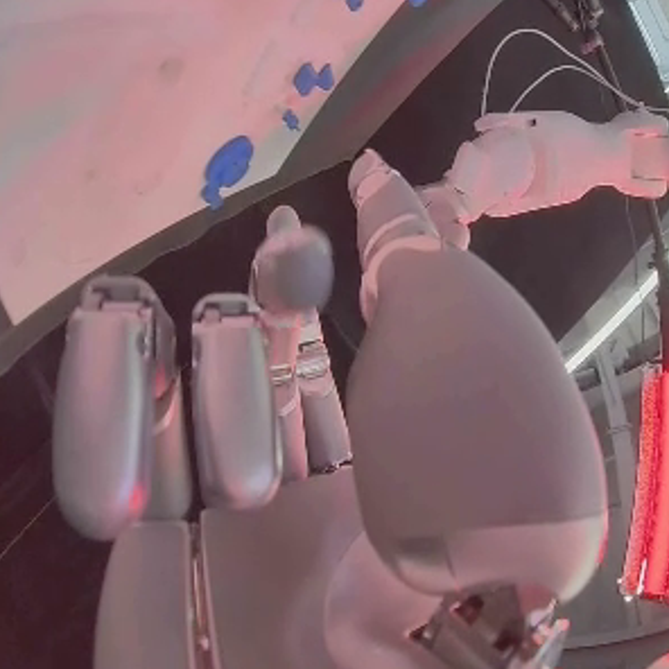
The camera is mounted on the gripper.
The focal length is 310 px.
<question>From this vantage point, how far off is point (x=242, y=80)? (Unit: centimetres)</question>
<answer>21.1</answer>
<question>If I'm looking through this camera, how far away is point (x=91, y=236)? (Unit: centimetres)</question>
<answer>21.8</answer>
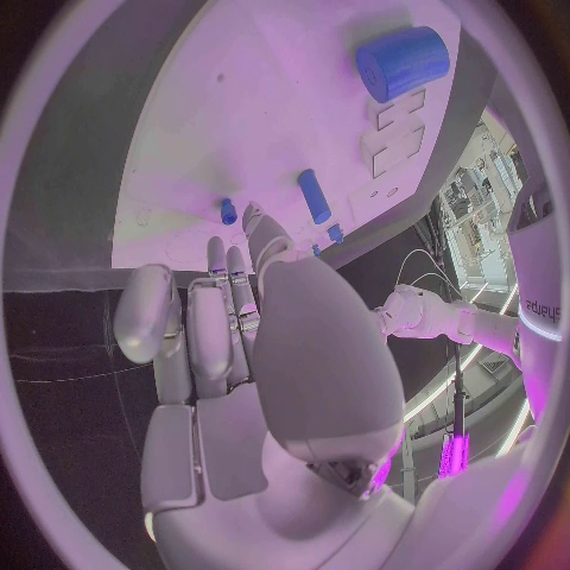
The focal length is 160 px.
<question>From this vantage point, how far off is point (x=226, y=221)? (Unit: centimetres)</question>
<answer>12.9</answer>
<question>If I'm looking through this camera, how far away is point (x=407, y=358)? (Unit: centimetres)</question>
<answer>78.2</answer>
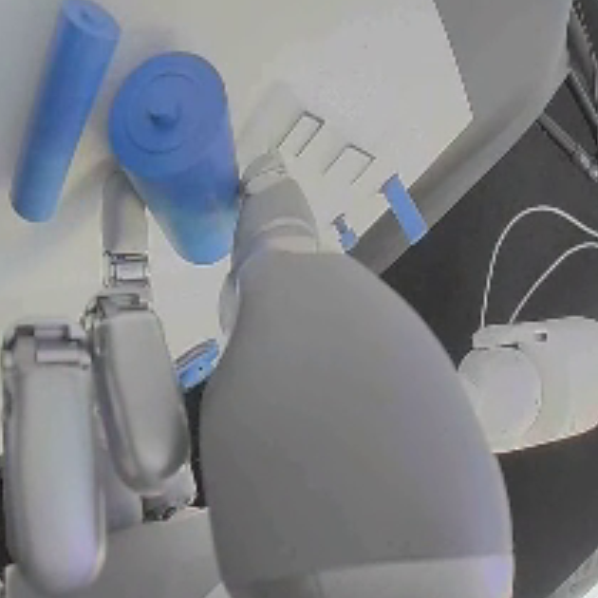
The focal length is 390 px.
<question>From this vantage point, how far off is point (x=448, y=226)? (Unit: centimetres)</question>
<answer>77.6</answer>
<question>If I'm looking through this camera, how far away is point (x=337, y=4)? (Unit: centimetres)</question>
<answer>12.3</answer>
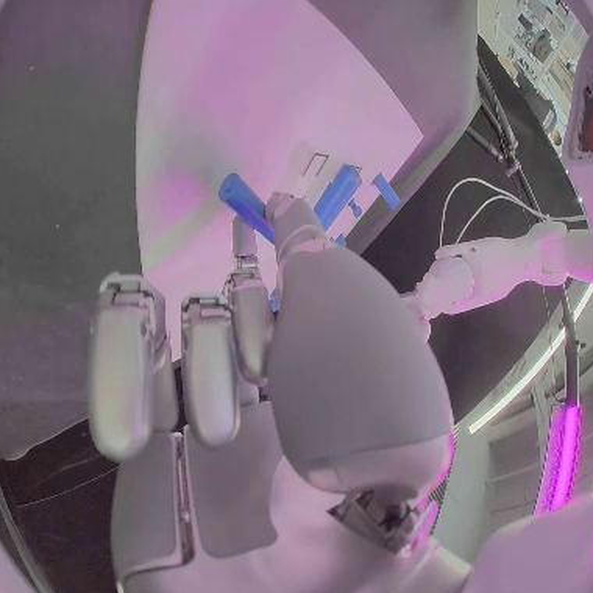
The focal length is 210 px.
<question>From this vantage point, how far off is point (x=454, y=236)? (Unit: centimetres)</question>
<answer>61.4</answer>
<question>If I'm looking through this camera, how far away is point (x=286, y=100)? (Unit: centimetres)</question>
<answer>10.0</answer>
